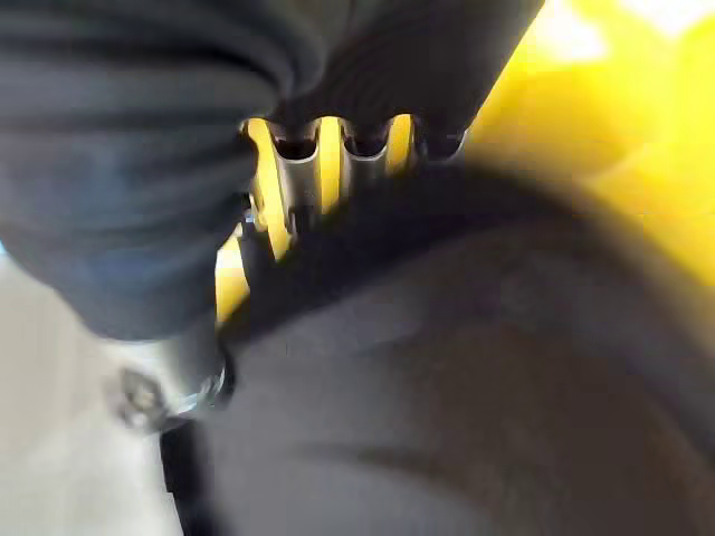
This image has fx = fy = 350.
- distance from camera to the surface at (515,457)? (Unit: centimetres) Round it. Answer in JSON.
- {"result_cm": 11}
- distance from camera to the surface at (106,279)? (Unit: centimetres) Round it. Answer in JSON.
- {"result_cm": 7}
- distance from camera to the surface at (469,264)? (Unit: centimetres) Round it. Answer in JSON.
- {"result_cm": 12}
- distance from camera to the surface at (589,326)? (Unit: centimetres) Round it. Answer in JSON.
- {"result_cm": 12}
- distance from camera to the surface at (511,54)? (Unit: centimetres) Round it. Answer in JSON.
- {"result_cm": 7}
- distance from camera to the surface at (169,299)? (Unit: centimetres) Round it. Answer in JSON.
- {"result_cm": 7}
